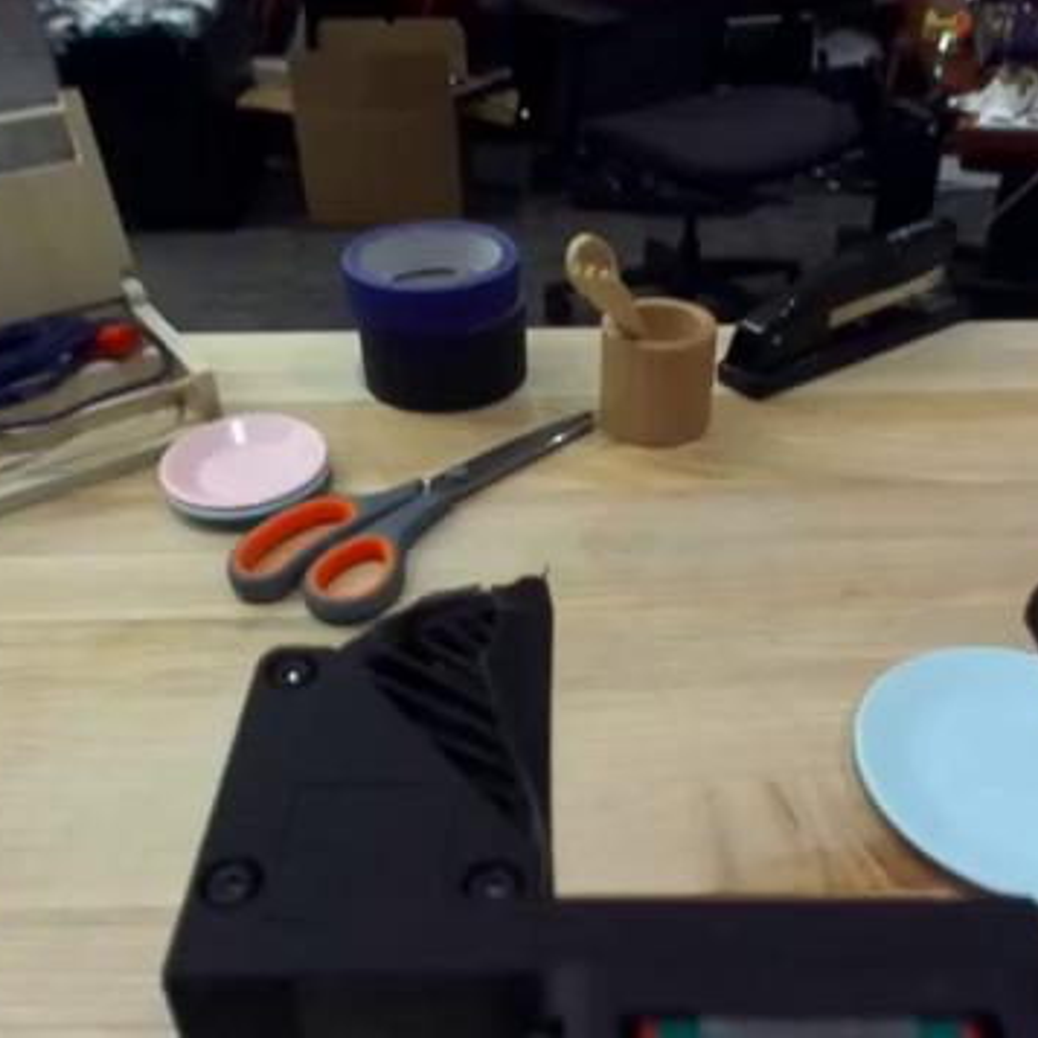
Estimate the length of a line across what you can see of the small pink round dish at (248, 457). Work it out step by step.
True span ≈ 7.9 cm
Edge pixels: (161, 460), (324, 460)
Span in the image = 324 − 161 = 163 px
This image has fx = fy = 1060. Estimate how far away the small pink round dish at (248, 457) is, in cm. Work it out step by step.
Distance from the camera = focal length × true span / span in the image = 1060 × 7.9 / 163 = 51.4 cm
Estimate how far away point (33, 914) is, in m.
0.33
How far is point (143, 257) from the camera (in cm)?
302.0
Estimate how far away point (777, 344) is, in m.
0.58
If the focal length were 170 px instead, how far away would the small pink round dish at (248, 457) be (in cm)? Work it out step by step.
Distance from the camera = focal length × true span / span in the image = 170 × 7.9 / 163 = 8.2 cm
